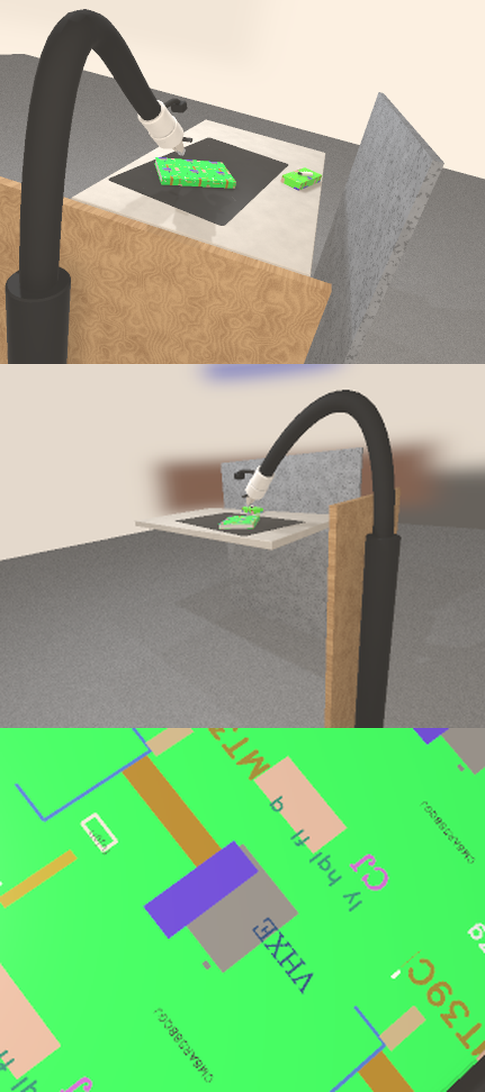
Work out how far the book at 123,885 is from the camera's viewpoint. roughly 183 millimetres
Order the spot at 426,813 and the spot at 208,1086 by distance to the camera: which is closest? the spot at 208,1086
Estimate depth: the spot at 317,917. roughly 195 millimetres
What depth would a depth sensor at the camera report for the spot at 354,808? roughly 204 millimetres
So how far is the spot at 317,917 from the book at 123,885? roughly 43 millimetres
